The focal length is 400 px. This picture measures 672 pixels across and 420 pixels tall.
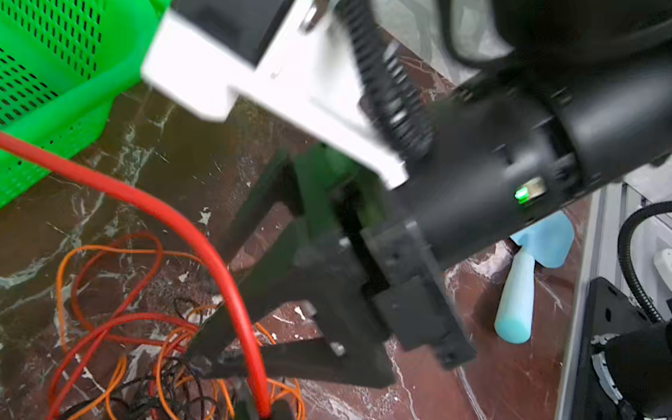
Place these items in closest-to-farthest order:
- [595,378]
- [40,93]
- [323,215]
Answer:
[323,215], [40,93], [595,378]

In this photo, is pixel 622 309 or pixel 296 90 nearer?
pixel 296 90

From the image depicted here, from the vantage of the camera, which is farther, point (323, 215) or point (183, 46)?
point (323, 215)

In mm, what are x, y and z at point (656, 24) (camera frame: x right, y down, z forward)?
(79, -44, 115)

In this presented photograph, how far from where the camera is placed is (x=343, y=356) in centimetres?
15.3

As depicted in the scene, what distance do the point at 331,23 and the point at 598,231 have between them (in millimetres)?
535

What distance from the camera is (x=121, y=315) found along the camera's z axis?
24.0 centimetres

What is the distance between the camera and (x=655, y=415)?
0.380m

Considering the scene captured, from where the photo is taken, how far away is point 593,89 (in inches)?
5.52

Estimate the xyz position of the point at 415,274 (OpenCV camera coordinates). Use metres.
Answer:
(0.022, 0.017, 0.125)

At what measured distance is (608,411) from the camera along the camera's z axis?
0.385 m

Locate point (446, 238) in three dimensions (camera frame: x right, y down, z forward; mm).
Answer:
(36, 9, 148)

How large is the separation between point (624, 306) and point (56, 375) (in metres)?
0.516

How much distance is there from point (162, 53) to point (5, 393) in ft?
0.681

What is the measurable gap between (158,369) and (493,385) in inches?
10.44

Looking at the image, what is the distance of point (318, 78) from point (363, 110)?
0.054ft

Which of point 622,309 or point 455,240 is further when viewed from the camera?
point 622,309

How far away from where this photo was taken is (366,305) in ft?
0.446

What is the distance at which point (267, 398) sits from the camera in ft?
0.293

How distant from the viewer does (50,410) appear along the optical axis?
7.88 inches

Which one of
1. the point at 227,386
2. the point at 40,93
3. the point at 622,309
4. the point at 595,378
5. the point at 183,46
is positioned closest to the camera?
the point at 183,46

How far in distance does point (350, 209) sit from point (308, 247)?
0.023 meters

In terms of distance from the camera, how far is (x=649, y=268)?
1.766ft
